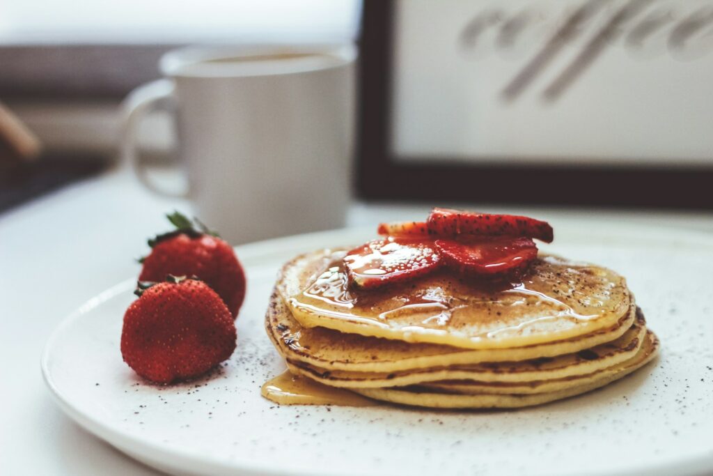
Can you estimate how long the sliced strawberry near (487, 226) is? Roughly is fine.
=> 4 centimeters
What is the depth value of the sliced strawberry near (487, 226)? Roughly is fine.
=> 33 centimeters
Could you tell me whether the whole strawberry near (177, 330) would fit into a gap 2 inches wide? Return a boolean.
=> True
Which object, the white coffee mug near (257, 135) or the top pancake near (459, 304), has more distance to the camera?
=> The white coffee mug
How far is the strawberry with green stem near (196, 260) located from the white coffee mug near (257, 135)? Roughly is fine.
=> 10 centimeters
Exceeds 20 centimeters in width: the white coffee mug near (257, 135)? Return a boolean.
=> False
